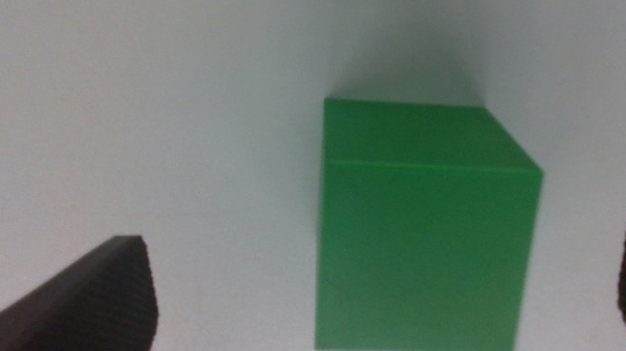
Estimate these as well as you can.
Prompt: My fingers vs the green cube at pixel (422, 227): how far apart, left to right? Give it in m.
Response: Right: 0.010 meters.

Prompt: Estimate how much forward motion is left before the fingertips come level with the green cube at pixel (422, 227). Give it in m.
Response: 0.020 meters.

